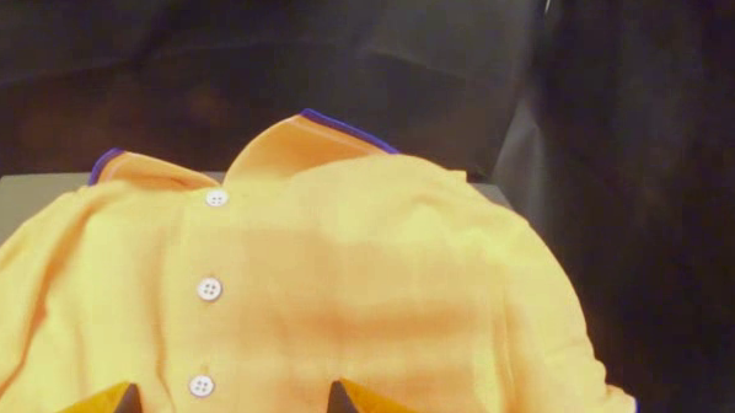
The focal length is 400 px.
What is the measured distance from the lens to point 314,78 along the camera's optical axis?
1.824ft

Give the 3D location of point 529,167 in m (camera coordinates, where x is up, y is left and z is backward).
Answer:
(0.069, -0.249, -0.558)

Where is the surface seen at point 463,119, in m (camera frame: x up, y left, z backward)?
(0.160, -0.165, -0.621)

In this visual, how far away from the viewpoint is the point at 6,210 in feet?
0.587

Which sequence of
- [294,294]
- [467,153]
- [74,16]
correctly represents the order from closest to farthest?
[294,294] < [74,16] < [467,153]

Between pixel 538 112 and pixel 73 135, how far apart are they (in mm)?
698

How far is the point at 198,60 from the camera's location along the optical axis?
48.0 centimetres

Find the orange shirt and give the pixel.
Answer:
(255,334)

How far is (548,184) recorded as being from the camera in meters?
0.526

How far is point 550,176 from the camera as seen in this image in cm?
52.2

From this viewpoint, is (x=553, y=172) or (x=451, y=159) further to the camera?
(x=451, y=159)

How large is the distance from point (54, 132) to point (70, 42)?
17.5 cm

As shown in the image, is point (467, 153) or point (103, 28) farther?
point (467, 153)

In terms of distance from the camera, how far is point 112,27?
0.391m

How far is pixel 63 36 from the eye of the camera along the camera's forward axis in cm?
36.3

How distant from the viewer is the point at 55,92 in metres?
0.414

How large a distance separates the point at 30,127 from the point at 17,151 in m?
0.062

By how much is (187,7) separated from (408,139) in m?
0.406
